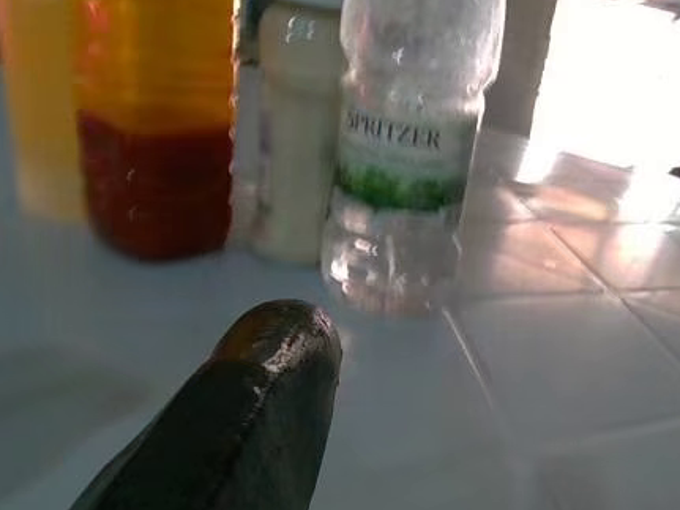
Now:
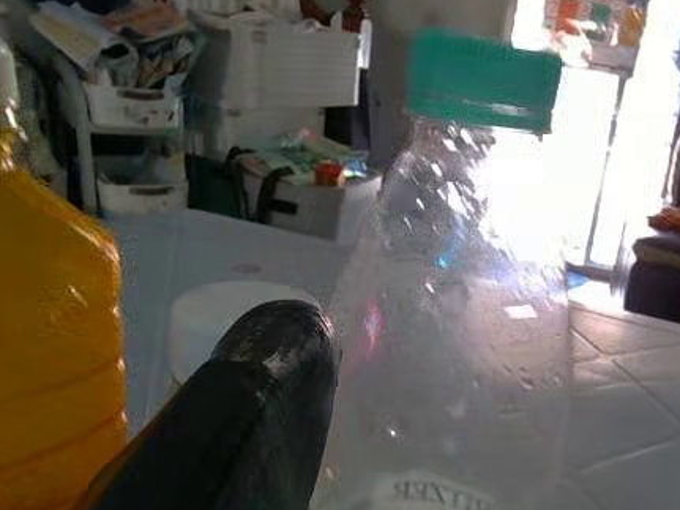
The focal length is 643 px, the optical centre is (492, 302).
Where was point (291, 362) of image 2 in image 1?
on the gripper
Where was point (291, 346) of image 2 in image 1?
on the gripper
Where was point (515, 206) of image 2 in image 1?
out of view
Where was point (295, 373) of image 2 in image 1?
on the gripper
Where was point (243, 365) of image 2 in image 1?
on the gripper
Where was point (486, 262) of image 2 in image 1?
out of view
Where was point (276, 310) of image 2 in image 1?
on the gripper
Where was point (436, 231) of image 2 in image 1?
out of view
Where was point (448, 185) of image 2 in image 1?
out of view
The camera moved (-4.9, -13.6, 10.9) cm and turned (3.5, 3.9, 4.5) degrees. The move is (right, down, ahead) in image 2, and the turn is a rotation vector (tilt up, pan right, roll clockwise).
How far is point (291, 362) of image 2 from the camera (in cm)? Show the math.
Same point in image 1: it moves with the camera, so can't triangulate
Depth ≈ 8.0 cm
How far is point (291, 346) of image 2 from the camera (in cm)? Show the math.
Same point in image 1: it moves with the camera, so can't triangulate
Depth ≈ 8.2 cm
